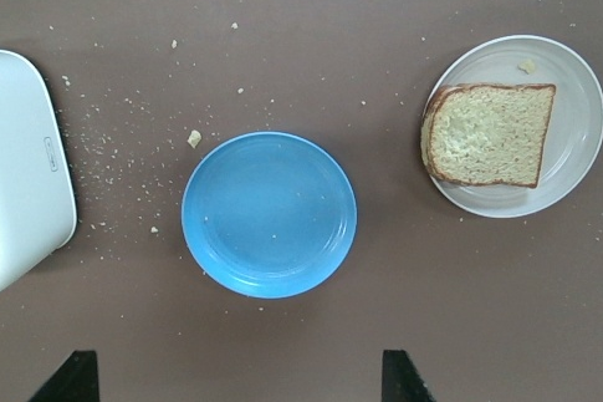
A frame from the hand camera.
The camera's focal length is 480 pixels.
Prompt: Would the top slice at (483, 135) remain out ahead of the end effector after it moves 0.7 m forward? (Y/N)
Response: N

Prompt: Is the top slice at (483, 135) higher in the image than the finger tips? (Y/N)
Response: Y

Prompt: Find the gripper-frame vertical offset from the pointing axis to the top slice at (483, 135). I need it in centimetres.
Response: up 8 cm

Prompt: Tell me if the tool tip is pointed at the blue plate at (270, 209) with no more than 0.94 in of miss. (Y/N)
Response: Y

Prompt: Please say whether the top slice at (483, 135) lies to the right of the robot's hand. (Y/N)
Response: Y

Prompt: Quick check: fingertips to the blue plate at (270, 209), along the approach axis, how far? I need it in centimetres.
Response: 40 cm

